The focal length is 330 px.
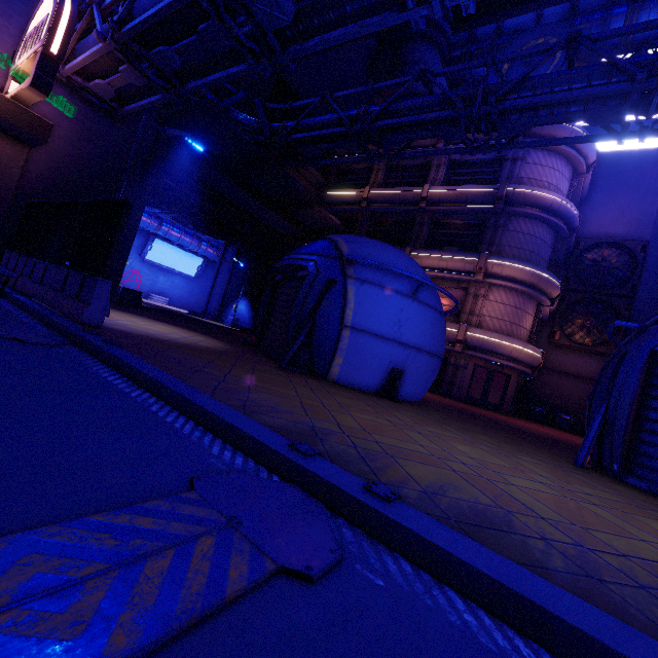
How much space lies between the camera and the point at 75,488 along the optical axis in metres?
1.80

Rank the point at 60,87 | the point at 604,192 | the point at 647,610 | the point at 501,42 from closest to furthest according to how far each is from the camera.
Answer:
the point at 647,610, the point at 60,87, the point at 604,192, the point at 501,42

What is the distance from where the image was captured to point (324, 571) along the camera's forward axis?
1.71 m

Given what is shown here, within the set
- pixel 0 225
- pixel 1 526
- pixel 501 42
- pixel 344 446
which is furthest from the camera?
pixel 501 42

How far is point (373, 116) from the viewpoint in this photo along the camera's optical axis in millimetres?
14242

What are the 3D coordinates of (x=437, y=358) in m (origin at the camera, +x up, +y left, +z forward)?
(-0.99, -3.68, 11.16)

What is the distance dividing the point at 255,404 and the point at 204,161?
20.1 meters

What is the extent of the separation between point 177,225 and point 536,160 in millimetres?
34822

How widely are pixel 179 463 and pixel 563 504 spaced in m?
4.45

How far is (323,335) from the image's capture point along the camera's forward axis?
32.0 feet

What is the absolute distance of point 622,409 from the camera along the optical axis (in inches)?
291

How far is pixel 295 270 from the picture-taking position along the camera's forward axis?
39.1ft

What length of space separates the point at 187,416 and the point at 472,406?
1877cm

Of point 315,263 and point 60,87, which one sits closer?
point 315,263

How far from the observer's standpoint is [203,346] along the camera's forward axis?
9023 mm

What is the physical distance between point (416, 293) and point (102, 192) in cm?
1590

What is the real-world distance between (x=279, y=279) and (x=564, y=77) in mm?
11672

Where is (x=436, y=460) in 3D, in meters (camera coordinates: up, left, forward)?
(-1.72, -1.41, 4.32)

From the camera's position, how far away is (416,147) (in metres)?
25.2

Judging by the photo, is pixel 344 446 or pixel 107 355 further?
pixel 107 355

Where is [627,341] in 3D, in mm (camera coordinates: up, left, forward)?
(-329, -7638, 8414)

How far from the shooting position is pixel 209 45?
31.9 ft

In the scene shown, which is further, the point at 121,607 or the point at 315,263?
the point at 315,263
